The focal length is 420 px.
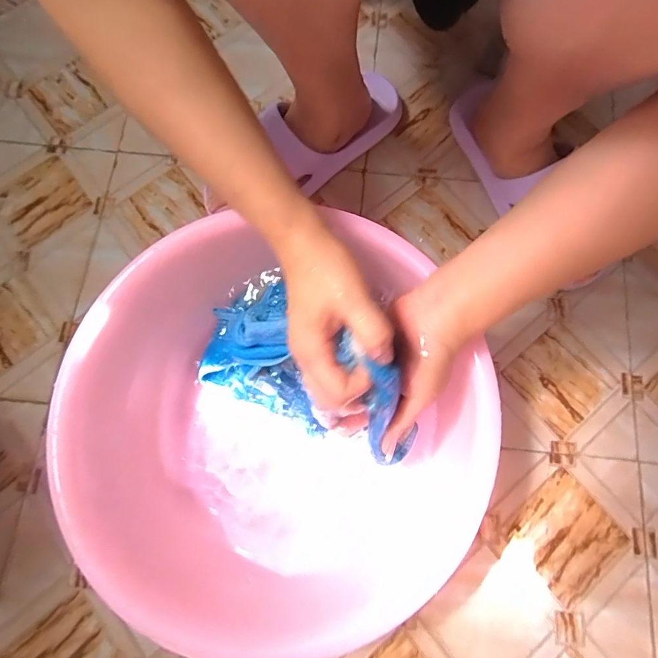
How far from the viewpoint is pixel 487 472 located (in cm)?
31.4

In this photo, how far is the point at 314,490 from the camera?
380mm

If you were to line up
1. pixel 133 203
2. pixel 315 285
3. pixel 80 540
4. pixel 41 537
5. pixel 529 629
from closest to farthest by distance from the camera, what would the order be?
pixel 315 285
pixel 80 540
pixel 529 629
pixel 41 537
pixel 133 203

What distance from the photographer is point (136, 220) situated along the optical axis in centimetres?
49.9

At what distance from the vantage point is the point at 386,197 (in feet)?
1.604

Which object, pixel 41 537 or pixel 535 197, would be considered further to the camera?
pixel 41 537

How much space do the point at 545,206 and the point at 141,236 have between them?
42.1 centimetres

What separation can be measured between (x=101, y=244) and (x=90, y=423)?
233 mm

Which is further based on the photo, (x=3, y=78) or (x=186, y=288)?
(x=3, y=78)

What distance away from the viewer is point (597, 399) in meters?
0.426

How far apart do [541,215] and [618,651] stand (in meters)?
0.392

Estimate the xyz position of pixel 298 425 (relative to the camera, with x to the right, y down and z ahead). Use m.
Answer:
(-0.027, 0.089, 0.407)

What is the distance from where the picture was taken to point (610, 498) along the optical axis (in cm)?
40.3

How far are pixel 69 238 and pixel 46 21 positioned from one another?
12.07 inches

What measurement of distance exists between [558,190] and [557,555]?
0.337 metres

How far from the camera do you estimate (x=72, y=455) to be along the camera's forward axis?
13.32 inches

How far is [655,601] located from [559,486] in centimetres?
12.1

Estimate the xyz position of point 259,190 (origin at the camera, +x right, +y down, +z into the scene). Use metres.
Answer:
(-0.044, -0.090, 0.273)

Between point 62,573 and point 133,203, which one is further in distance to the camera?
point 133,203

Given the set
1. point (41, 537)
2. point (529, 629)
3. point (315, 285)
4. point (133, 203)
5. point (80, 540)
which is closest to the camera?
point (315, 285)

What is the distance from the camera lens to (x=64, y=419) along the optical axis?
339 millimetres

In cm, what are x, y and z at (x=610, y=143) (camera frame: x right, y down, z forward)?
(17.4, -11.5, 24.6)

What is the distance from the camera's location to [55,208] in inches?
20.00
